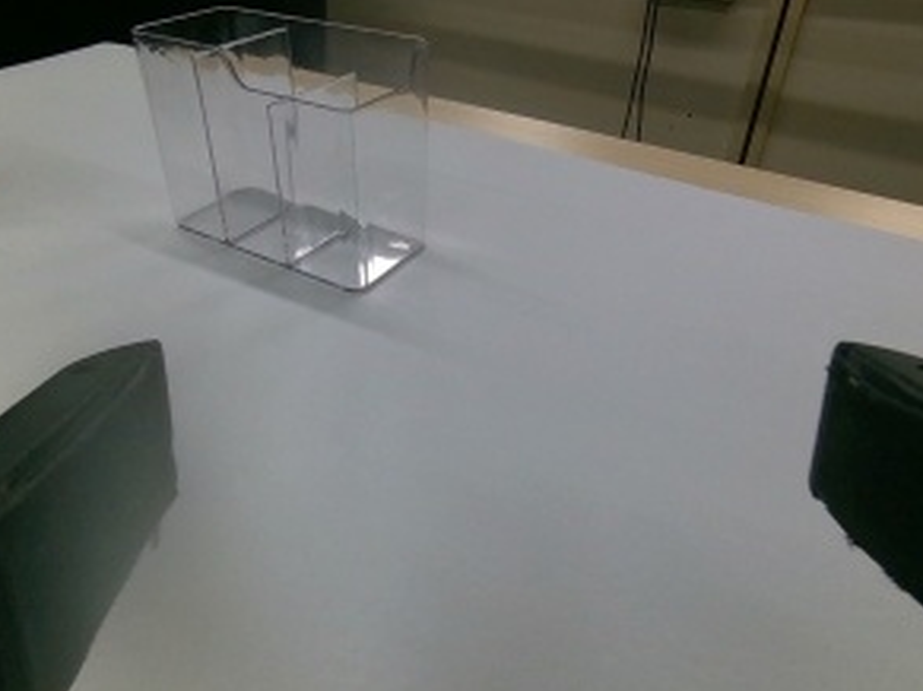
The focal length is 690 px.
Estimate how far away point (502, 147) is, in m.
0.456
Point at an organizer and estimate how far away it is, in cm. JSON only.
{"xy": [309, 204], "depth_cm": 29.9}
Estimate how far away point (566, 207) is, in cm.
38.6
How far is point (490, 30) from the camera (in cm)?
157.3
